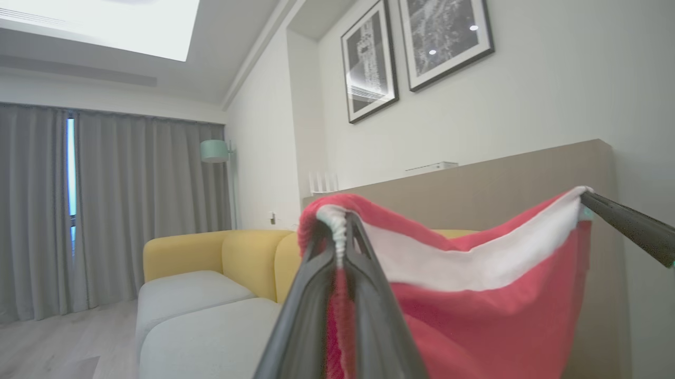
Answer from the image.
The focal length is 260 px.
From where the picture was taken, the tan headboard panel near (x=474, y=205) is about 2.8ft away.
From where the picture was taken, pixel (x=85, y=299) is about 8.0ft away.
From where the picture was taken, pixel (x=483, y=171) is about 2.8ft away.
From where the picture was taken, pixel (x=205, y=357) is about 2.5ft away.
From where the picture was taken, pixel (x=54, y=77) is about 7.9ft away.
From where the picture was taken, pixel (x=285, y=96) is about 6.3ft away.
